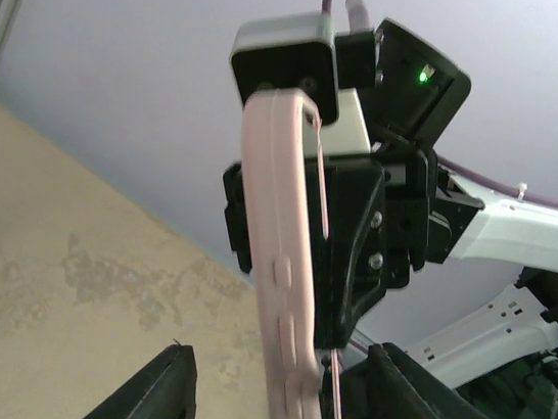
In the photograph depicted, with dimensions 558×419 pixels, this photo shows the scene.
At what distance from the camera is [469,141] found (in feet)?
2.175

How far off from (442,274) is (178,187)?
0.532m

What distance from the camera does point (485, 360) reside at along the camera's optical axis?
16.66 inches

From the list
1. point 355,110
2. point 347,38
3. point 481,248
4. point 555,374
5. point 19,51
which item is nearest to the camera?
point 347,38

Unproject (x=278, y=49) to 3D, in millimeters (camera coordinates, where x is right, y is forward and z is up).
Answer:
(0, 159, 63)

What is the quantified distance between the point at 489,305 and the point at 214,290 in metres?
0.399

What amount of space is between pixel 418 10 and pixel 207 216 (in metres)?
0.486

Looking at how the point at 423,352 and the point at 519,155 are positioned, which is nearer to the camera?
the point at 423,352

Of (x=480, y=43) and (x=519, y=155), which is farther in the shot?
(x=519, y=155)

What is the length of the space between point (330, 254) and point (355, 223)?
18mm

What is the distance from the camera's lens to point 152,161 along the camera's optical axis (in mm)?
730

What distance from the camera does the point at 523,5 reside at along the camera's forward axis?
585 millimetres

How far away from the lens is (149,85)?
2.241ft

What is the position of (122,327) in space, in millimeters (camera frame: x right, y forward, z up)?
(-193, 482, -145)

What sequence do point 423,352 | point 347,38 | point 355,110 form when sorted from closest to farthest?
point 347,38
point 355,110
point 423,352

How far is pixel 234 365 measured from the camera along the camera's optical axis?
0.552 m

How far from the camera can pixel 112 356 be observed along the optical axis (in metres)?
0.444

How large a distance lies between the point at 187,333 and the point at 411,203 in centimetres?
42.8

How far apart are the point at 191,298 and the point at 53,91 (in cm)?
44.6

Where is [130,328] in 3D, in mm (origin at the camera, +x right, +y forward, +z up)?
(-185, 488, -148)

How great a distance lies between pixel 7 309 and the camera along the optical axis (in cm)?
40.8

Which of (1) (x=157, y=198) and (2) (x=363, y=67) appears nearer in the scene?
(2) (x=363, y=67)

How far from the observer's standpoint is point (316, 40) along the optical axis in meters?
0.154
